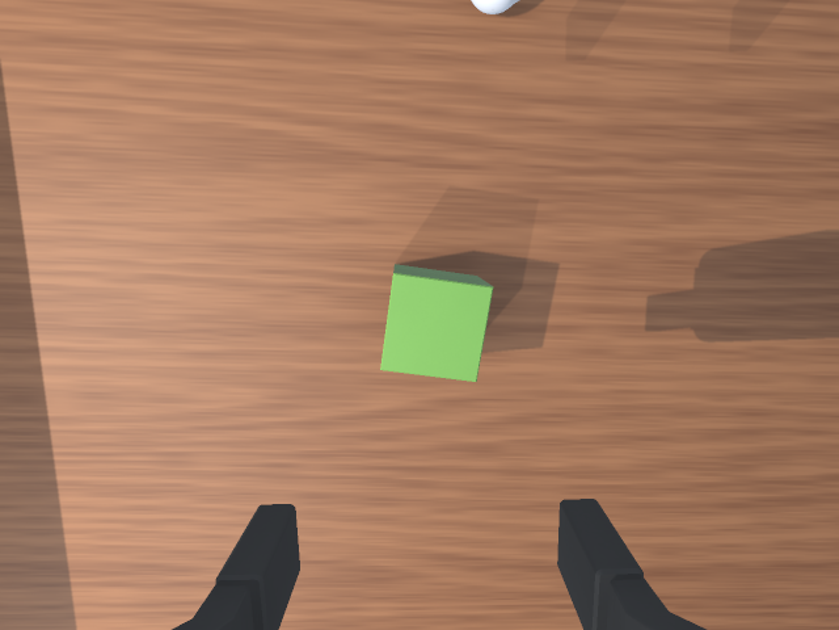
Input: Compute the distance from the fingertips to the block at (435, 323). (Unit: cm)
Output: 10.4
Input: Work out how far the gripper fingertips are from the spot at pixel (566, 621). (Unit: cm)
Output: 23.7
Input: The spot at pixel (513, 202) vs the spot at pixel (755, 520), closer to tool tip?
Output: spot at pixel (513, 202)
